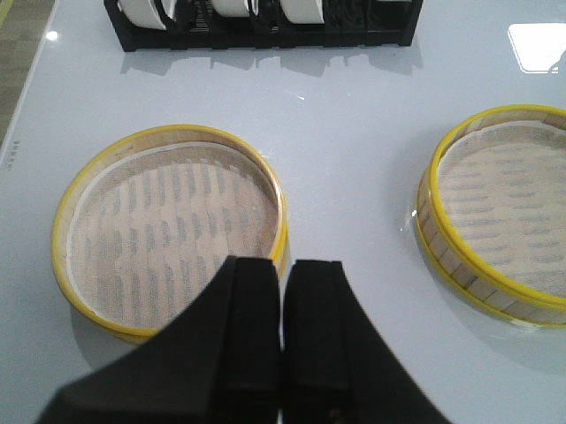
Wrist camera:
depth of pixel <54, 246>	40.1 cm
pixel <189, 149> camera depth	48.6 cm
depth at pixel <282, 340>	8.6 cm
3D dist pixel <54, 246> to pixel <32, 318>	8.9 cm
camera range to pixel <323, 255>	45.6 cm
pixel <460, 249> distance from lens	38.0 cm
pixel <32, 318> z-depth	43.2 cm
